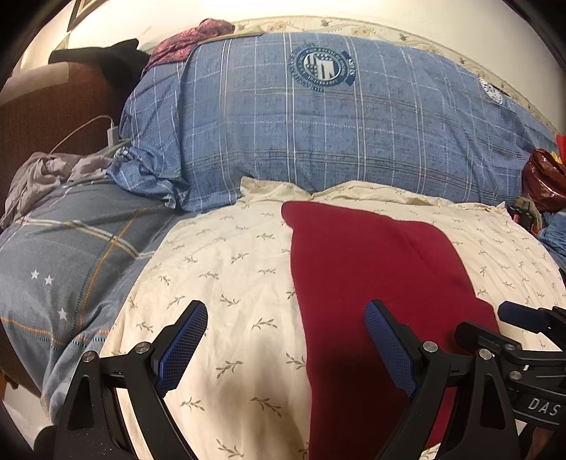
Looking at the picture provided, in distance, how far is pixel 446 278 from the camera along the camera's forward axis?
15.9cm

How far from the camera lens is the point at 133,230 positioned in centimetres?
32.7

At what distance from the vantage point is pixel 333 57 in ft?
1.20

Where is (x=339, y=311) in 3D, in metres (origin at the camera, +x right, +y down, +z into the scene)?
(0.038, 0.050, 0.146)

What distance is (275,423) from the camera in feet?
0.40

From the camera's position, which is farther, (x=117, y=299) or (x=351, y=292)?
(x=117, y=299)

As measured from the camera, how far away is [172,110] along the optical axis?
15.55 inches

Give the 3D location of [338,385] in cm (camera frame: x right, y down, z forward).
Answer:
(3.2, 8.9, 11.0)

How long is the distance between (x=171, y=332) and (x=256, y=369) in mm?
108

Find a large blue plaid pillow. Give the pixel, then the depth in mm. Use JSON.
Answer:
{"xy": [318, 134], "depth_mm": 419}

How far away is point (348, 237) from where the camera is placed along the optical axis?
20.1 centimetres

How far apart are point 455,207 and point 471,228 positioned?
137 millimetres

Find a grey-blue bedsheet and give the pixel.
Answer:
(64, 255)

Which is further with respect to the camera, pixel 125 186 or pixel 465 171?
pixel 465 171

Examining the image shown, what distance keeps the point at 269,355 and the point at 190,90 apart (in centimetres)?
56.2

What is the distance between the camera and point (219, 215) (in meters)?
0.39

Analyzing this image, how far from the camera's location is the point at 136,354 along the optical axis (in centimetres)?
6.0

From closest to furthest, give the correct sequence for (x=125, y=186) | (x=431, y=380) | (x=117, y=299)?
1. (x=431, y=380)
2. (x=117, y=299)
3. (x=125, y=186)

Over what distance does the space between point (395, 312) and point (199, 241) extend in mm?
280
